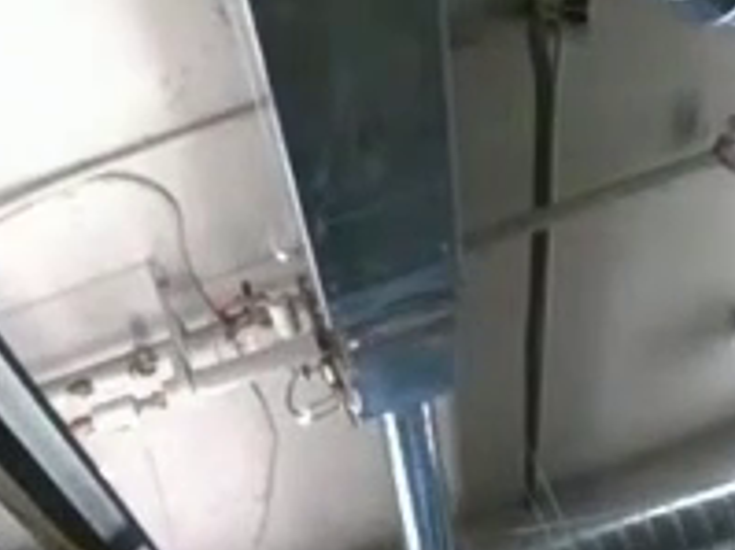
- Depth estimate for pixel column 378, row 27, please.
- Around 1.71 m.
- Estimate the distance from the camera to pixel column 1, row 131.
- 2.11 m.
- I need to know if pixel column 655, row 514 is closer than 2 m to the camera. Answer yes or no.
- No.
- Estimate depth: pixel column 518, row 12.
- That's 2.32 m.
